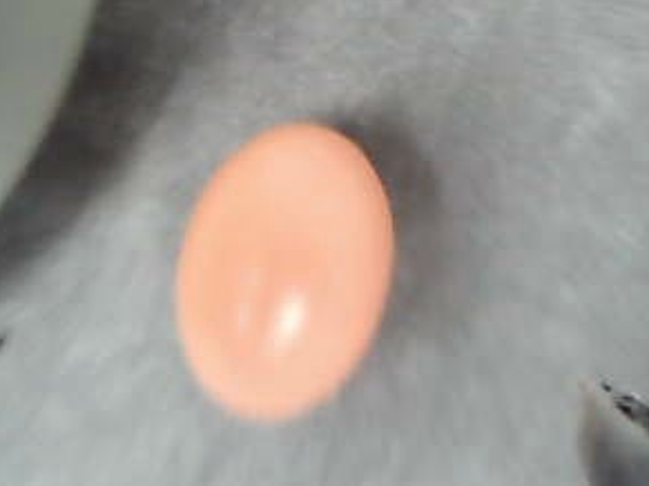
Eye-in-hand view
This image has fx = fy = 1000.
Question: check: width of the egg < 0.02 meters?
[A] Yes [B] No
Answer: B

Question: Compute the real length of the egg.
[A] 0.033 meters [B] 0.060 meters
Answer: B

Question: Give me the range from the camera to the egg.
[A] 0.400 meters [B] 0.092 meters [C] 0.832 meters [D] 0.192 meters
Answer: D

